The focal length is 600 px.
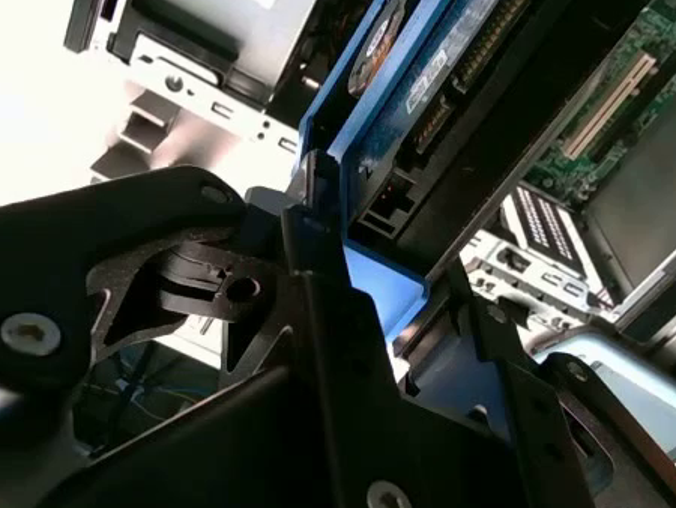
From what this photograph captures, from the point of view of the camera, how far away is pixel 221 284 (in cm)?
11.4

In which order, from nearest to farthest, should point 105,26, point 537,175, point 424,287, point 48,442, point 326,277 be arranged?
point 48,442, point 326,277, point 424,287, point 105,26, point 537,175

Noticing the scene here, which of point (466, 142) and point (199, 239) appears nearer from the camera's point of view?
point (199, 239)

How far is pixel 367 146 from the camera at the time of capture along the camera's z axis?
15.3 cm

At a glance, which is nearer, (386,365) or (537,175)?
(386,365)

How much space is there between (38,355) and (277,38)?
0.253 meters

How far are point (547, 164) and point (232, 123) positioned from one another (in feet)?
0.870

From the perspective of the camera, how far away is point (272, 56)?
0.296 meters

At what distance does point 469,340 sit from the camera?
123 mm

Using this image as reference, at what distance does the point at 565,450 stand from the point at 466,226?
0.060 meters

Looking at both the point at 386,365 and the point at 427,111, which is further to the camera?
the point at 427,111

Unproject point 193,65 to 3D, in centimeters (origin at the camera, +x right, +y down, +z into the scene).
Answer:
(-7.1, -9.2, 29.0)

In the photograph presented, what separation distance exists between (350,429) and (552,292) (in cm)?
29.2

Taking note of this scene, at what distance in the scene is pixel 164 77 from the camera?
0.293 m

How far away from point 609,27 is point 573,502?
0.086 metres

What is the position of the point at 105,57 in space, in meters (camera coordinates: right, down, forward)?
(-0.115, -0.097, 0.294)

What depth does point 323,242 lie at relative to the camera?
113 millimetres

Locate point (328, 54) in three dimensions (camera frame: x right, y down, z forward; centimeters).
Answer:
(-0.7, -14.0, 42.0)

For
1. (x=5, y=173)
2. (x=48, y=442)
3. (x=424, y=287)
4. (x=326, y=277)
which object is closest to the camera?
(x=48, y=442)

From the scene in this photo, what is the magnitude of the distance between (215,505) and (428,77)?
102mm

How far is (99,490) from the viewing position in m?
0.059

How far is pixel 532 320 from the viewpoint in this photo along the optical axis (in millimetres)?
408

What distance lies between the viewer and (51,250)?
81 mm
